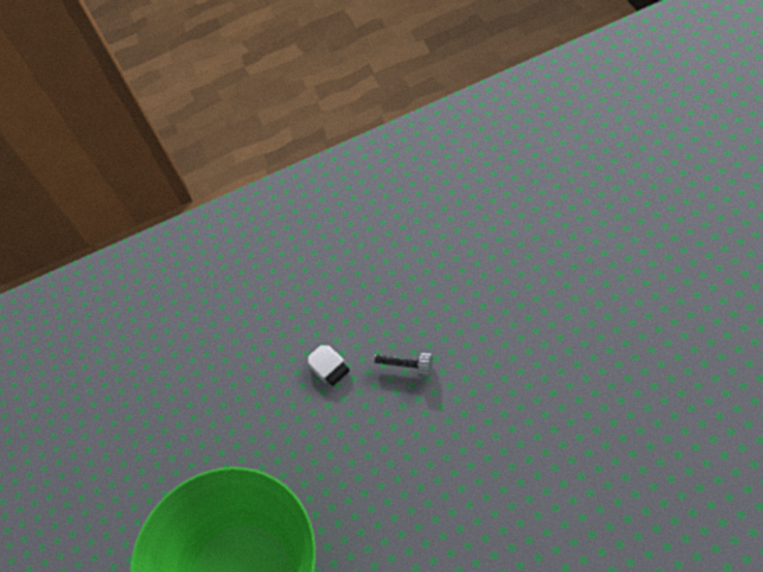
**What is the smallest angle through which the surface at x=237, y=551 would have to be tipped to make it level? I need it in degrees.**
0

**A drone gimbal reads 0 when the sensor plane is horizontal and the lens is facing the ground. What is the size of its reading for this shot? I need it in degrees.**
34

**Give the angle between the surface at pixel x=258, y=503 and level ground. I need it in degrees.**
57

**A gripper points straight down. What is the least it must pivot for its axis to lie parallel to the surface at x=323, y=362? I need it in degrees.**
90

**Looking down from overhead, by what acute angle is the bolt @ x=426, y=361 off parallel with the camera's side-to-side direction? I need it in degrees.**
13

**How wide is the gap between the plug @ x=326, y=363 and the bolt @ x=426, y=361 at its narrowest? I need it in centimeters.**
2.2

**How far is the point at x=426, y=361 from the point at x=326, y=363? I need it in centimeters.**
8.5

